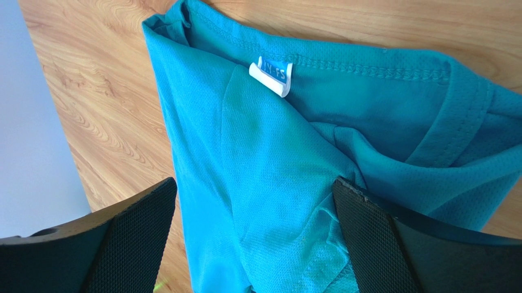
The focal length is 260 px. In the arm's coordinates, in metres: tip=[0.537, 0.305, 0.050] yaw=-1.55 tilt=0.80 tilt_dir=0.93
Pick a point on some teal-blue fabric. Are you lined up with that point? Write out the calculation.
Teal-blue fabric: pixel (390, 120)
Going straight down, the gripper lands at: (261, 172)
Offset right in the image ≈ 0.059 m
Offset up in the image ≈ 0.038 m
Image right, in the arm's axes = (cos(yaw), sin(yaw)) = (cos(-1.55), sin(-1.55)) = (0.021, -1.000)
Image up, in the arm's axes = (-sin(yaw), cos(yaw)) = (1.000, 0.021)
Move = offset right · image right + offset up · image up = 0.059 · (0.021, -1.000) + 0.038 · (1.000, 0.021) = (0.039, -0.058) m
Goal = tip + move = (0.537, 0.305) + (0.039, -0.058) = (0.576, 0.247) m
Length of the move = √(0.039² + (-0.058)²) = 0.070 m
Lined up (within 0.02 m)? 0.070 ≥ 0.02, so no
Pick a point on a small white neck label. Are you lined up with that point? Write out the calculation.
Small white neck label: pixel (270, 71)
Going straight down, the gripper lands at: (261, 172)
Offset right in the image ≈ -0.004 m
Offset up in the image ≈ 0.055 m
Image right, in the arm's axes = (cos(yaw), sin(yaw)) = (cos(-1.55), sin(-1.55)) = (0.021, -1.000)
Image up, in the arm's axes = (-sin(yaw), cos(yaw)) = (1.000, 0.021)
Move = offset right · image right + offset up · image up = -0.004 · (0.021, -1.000) + 0.055 · (1.000, 0.021) = (0.055, 0.005) m
Goal = tip + move = (0.537, 0.305) + (0.055, 0.005) = (0.592, 0.310) m
Length of the move = √(0.055² + 0.005²) = 0.055 m
Lined up (within 0.02 m)? 0.055 ≥ 0.02, so no
